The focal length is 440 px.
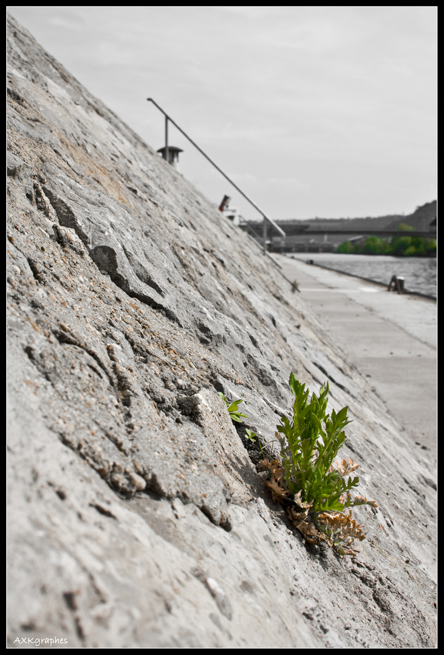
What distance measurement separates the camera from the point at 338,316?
14.1 metres

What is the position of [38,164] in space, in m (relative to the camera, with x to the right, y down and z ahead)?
(-1.19, -1.06, 2.86)

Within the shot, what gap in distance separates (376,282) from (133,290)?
24.6 m

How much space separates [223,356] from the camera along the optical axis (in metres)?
3.06

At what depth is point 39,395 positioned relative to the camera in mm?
1579

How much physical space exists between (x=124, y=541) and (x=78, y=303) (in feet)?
4.13

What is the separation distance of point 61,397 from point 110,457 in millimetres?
293

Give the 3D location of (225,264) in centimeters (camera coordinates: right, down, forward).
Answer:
(4, -76, 525)

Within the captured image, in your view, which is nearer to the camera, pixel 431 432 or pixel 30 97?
pixel 30 97

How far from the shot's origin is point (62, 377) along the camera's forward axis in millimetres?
1734

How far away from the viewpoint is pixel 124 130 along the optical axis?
6359 mm

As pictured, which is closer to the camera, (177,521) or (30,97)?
(177,521)

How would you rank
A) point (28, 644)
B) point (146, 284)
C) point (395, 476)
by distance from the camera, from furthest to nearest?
1. point (395, 476)
2. point (146, 284)
3. point (28, 644)

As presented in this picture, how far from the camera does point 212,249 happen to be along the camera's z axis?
5.34 metres

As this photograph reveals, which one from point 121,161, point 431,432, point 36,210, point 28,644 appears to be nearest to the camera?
point 28,644

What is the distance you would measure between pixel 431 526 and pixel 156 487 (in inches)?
110

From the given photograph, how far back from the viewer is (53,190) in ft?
9.11

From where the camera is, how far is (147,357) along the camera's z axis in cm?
235

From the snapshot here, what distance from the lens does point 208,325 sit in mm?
3131

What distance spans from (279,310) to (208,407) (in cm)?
394

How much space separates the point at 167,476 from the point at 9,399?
2.21 feet

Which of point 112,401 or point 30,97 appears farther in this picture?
point 30,97

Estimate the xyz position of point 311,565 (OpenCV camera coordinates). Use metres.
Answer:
(0.42, 1.11, 2.04)
